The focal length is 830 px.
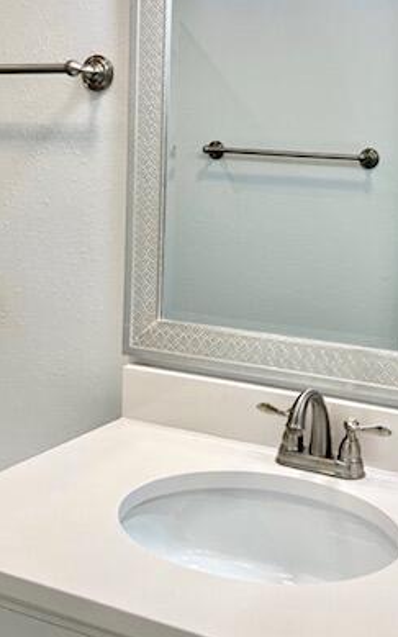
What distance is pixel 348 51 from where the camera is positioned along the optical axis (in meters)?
1.21

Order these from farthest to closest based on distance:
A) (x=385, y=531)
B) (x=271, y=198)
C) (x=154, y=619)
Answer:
1. (x=271, y=198)
2. (x=385, y=531)
3. (x=154, y=619)

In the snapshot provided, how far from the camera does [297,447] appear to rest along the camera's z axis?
4.06 ft

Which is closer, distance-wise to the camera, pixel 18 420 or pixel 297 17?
pixel 297 17

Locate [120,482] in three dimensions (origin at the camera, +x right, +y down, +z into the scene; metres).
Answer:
(-0.11, 0.23, 1.18)

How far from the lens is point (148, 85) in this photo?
135 centimetres

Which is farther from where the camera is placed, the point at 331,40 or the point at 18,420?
the point at 18,420

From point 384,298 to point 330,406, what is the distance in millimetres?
183

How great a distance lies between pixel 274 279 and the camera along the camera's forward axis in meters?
1.32

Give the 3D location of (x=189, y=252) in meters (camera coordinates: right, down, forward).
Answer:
(-0.02, -0.11, 1.39)

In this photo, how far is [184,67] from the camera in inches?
52.6

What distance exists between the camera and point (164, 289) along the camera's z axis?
1409mm

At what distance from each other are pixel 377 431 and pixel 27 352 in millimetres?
696

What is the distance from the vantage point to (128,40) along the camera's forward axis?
4.52 ft

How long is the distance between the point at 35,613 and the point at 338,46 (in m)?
0.87

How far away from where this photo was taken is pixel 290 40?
1.25 meters

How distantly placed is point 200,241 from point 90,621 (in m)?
0.66

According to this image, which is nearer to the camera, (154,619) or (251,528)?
(154,619)

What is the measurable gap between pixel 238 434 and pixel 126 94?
60cm

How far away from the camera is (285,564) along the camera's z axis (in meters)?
1.20

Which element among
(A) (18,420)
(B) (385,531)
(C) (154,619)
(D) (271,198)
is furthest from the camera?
(A) (18,420)

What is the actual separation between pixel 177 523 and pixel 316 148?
596 millimetres

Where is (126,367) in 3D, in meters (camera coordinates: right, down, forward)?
(-0.12, 0.08, 1.43)
